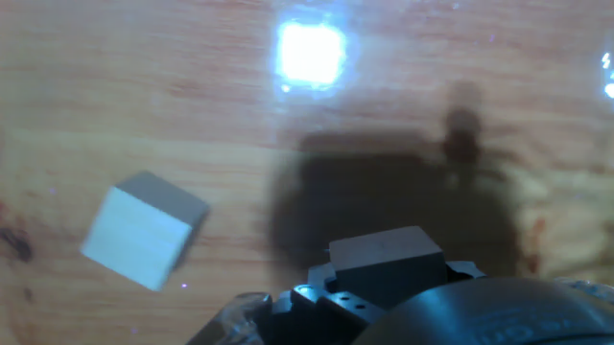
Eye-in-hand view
What's the grasp width for the block at (150, 217)? Round it. Don't use digits. six centimetres
